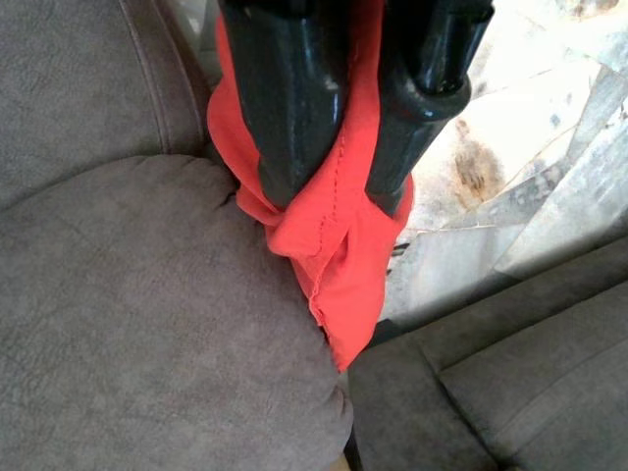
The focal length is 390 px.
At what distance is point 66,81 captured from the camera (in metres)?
0.23

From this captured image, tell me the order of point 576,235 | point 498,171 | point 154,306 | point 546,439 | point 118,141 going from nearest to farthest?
point 154,306
point 118,141
point 546,439
point 498,171
point 576,235

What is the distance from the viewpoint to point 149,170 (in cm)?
24.0

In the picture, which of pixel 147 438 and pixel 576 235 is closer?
pixel 147 438

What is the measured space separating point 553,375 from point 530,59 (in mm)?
633

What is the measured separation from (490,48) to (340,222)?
834mm

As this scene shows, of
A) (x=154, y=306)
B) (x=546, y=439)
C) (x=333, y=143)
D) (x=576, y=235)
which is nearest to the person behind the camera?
(x=333, y=143)

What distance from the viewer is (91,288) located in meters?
0.20

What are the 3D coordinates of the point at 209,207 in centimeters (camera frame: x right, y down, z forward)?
(-6.3, -1.5, 23.0)

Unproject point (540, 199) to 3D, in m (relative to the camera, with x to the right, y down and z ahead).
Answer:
(0.568, -0.086, 0.983)

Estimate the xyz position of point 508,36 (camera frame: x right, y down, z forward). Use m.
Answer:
(0.372, -0.381, 0.748)

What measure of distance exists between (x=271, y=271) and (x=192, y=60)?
0.658 feet

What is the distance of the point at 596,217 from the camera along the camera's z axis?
1.07 meters

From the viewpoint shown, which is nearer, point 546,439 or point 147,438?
point 147,438

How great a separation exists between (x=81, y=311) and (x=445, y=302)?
101.1cm

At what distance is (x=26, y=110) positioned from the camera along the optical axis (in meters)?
0.23

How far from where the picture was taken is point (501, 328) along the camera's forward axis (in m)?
0.90

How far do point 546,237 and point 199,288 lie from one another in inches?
42.94

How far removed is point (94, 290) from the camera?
0.662 ft

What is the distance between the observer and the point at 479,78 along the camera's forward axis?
77.6cm

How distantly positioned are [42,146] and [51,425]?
6.40 inches

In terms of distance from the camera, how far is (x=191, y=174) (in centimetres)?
24.3

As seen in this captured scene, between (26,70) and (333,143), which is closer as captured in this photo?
(333,143)
